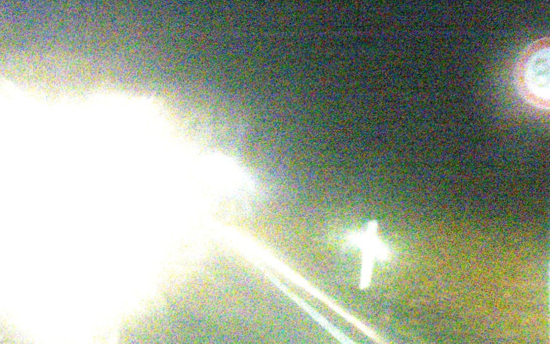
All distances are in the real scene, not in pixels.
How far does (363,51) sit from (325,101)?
1.71ft

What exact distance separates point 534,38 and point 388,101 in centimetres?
129

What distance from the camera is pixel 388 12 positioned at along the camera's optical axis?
592 inches

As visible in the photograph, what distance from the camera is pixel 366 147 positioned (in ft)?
48.6

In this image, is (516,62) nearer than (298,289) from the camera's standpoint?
Yes

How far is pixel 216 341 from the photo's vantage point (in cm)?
1784

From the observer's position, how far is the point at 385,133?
1503 centimetres

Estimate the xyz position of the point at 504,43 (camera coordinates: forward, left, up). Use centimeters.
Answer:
(1494, -189, 105)

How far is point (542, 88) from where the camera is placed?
14.9 meters

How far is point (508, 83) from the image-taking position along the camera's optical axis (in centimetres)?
1493

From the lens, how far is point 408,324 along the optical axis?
18.0 m

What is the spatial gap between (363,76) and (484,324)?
12.0 feet

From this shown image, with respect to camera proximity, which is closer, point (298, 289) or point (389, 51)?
point (389, 51)

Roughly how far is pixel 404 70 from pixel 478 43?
65 cm

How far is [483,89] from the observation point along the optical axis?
14921 mm

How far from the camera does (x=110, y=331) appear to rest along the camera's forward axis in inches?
719

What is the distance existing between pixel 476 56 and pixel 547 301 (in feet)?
11.5

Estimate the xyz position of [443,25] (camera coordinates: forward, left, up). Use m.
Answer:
(14.90, -1.39, 1.19)

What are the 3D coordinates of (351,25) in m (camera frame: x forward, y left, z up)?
(15.00, -0.63, 1.21)

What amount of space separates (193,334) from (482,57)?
5.28 m
